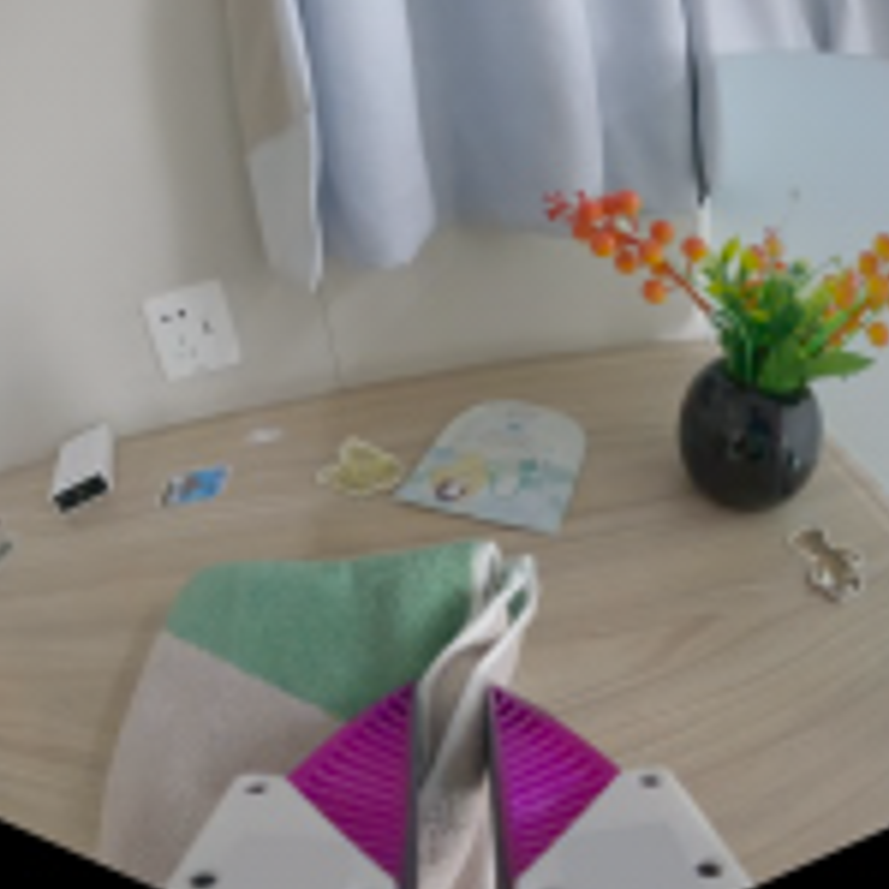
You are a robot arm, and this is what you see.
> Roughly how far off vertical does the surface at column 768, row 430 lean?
29°
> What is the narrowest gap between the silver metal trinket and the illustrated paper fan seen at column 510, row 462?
15.6 cm
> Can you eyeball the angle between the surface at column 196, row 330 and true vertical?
2°
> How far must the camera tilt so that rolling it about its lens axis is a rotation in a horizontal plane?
57°
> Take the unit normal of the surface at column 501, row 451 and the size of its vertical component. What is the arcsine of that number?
89°
